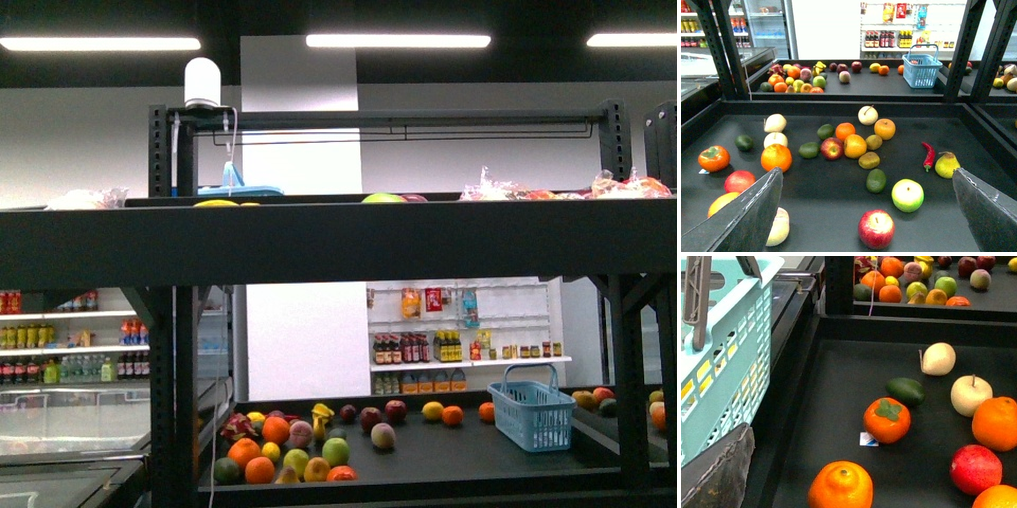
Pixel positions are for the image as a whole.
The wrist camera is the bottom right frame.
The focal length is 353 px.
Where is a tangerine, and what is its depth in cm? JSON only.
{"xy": [841, 495], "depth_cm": 46.5}
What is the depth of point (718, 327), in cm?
27.1
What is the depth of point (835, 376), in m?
0.834
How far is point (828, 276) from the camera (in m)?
0.953
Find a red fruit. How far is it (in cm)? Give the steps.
Location: (976, 468)
Opposite edges: (952, 480), (997, 456)
Size in pixels = √((997 - 952)² + (480 - 456)²) = 51 px
Actual size ≈ 7.9 cm
Distance = focal length · actual size / size in pixels = 353 · 7.9 / 51 = 54.7 cm
